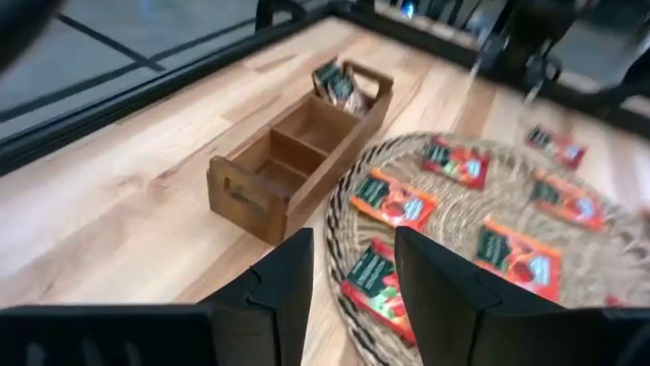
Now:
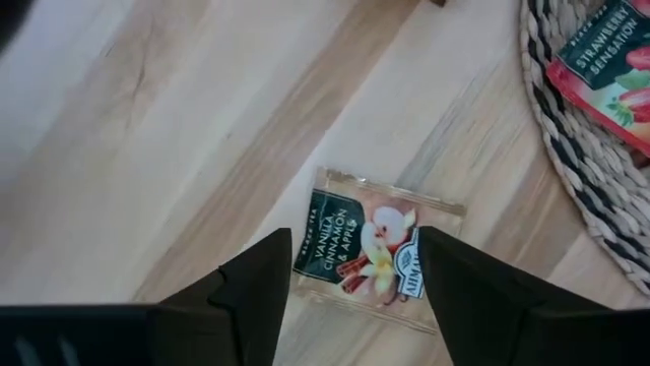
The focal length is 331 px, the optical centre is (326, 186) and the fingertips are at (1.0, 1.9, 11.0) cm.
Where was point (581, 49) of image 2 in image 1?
[358, 275]
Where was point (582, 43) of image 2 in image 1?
[358, 272]
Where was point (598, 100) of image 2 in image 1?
[373, 304]
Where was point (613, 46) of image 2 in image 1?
[374, 274]
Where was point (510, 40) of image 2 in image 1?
[322, 270]
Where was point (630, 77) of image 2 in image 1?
[387, 291]
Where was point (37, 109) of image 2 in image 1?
out of view
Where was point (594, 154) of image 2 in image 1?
[379, 339]
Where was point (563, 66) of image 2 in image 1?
[351, 284]
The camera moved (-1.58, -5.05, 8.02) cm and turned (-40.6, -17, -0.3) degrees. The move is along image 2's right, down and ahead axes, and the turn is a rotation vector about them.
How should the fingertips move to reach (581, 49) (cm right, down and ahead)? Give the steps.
In image 1: (358, 275)
Lens distortion: small
With the camera's turn undone = (358, 275) rotated by (40.6, 17, 0.3) degrees = (474, 23)
Disparity in x = 474 − 581 = -107 px
Pixels from centre = 474 − 326 = 148 px
Depth = (focal length × move right − pixels from centre × move ahead) ÷ disparity = (331 × (-1.58) − 148 × 8.02) ÷ (-107) = (-522.98 − 1186.96) ÷ (-107) = -1709.94 ÷ (-107) = 16.0 cm
Right of the camera ≈ 12.5 cm
Down from the camera ≈ -6.7 cm
Offset = (right, down, depth) − fingertips = (12.5, -6.7, 16.0) − (1.0, 1.9, 11.0) = (11.5, -8.6, 5.0) cm
Is that point where the fingertips would close? no
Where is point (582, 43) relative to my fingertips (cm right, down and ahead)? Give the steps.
In image 1: (358, 272)
Lens distortion: small
With the camera's turn undone = (358, 272) rotated by (40.6, 17, 0.3) degrees = (475, 20)
Disparity in x = 475 − 582 = -107 px
Pixels from centre = 475 − 326 = 149 px
Depth = (focal length × move right − pixels from centre × move ahead) ÷ disparity = (331 × (-1.58) − 149 × 8.02) ÷ (-107) = (-522.98 − 1194.98) ÷ (-107) = -1717.96 ÷ (-107) = 16.1 cm
Right of the camera ≈ 12.7 cm
Down from the camera ≈ -7.0 cm
Offset = (right, down, depth) − fingertips = (12.7, -7.0, 16.1) − (1.0, 1.9, 11.0) = (11.7, -8.9, 5.1) cm
Is that point where the fingertips would close? no
